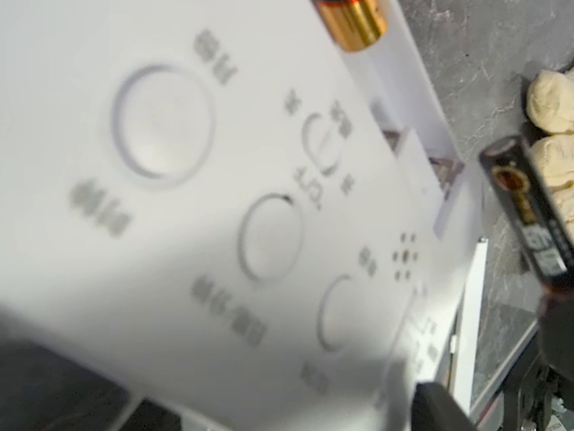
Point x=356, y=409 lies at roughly 3.3 in from the camera.
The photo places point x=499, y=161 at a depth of 3.3 in.
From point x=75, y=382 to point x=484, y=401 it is 10.1 in.
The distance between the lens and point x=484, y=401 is 11.2 in.
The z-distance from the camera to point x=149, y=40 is 1.9 in.
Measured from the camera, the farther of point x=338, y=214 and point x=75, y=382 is point x=75, y=382.
